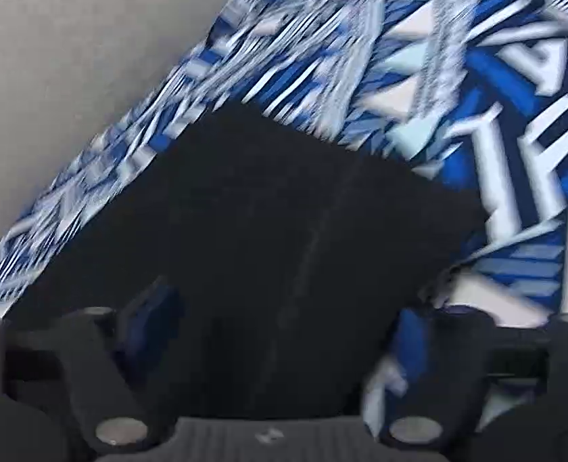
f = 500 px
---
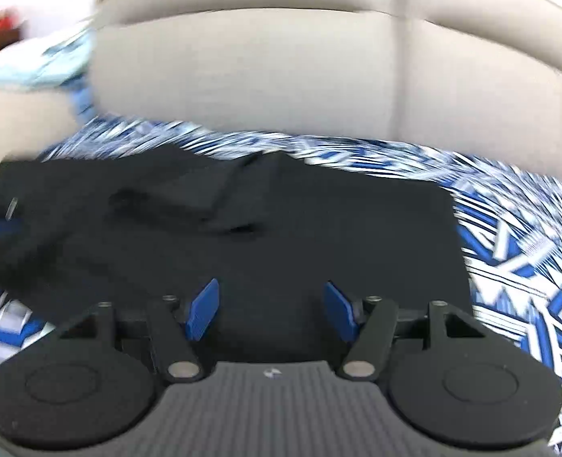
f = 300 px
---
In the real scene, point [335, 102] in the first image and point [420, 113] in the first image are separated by 2 inches, point to point.
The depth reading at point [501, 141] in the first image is 7 inches.
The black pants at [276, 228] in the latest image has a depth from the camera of 10 inches.
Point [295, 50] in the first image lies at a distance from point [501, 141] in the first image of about 7 inches.
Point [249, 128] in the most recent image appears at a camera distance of 20 inches.
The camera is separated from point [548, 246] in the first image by 6 inches.
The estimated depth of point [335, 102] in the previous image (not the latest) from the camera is 10 inches.
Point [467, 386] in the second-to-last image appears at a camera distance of 3 inches.
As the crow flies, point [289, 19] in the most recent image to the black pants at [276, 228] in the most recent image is 16 inches.
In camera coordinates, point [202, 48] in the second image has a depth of 18 inches.
